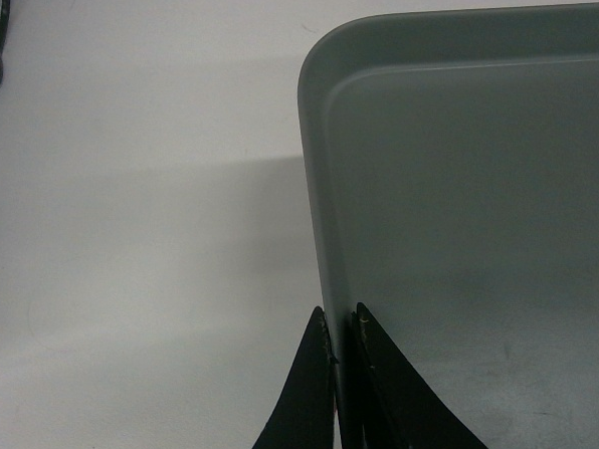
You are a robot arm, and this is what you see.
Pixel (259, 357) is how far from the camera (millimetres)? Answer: 173
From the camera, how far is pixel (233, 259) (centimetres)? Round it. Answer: 19
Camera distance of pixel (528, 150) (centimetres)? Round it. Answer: 13
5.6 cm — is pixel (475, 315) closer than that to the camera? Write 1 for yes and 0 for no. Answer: 0
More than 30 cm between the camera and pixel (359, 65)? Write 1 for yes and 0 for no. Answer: 0
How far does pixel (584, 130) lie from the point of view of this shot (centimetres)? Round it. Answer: 14
